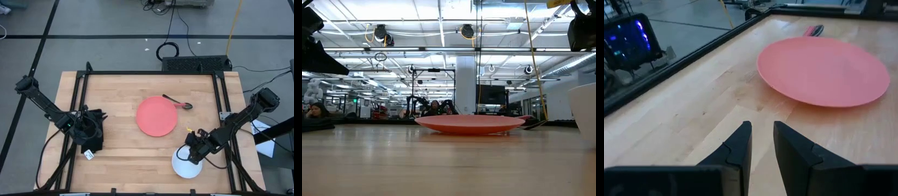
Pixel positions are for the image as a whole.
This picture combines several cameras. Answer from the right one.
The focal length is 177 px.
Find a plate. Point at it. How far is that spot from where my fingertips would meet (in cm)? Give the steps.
Where the fingertips would meet: at (763, 130), depth ≈ 11.0 cm
Plate: at (822, 70), depth ≈ 38.3 cm
Forward = object depth − fingertip depth = 38.3 − 11.0 = 27.3 cm
Right of the fingertips ≈ 15.3 cm
Down from the fingertips ≈ -8.2 cm
Total distance = √(forward² + right² + down²) = √(27.3² + 15.3² + (-8.2)²) = 32.4 cm
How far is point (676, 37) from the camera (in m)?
3.10
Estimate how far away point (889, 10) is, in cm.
57.1
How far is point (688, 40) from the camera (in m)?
2.95
